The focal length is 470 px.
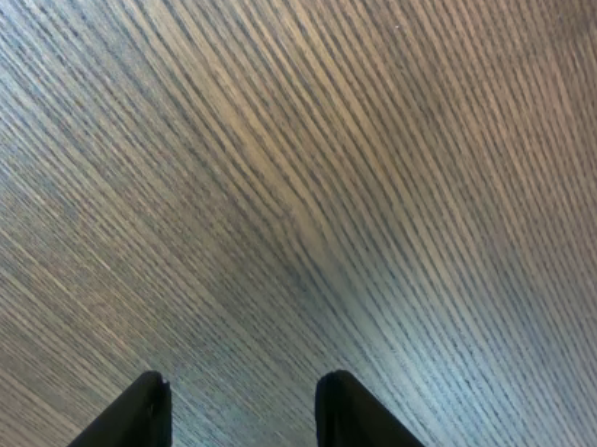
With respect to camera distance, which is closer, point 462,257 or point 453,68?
point 453,68

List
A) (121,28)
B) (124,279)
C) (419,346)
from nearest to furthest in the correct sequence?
(121,28) → (124,279) → (419,346)

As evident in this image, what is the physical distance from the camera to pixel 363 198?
13.5 cm

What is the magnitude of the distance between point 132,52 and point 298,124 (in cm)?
4.5

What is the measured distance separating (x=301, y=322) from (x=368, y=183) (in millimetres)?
48

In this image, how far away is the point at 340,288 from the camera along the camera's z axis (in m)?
0.144

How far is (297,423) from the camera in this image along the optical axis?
0.162m

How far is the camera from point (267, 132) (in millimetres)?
124

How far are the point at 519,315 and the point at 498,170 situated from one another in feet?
0.168

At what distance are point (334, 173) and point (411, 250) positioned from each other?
0.113ft

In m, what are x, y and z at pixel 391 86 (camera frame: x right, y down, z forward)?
(0.024, -0.035, 0.125)

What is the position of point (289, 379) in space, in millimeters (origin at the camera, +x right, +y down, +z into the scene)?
(-3, 51, 154)

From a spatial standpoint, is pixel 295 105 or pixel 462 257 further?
pixel 462 257

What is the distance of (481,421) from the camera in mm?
174

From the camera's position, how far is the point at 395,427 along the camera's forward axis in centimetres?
7.0

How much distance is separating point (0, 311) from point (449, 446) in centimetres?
16.0

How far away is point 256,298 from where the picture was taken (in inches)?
5.56

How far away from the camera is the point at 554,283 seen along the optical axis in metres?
0.156

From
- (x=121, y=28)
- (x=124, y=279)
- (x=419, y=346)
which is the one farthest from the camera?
(x=419, y=346)

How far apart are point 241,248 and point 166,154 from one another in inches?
1.34

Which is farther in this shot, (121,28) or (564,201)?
(564,201)

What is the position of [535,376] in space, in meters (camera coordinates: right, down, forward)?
(0.081, 0.053, 0.170)

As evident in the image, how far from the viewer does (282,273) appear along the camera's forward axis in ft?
0.458
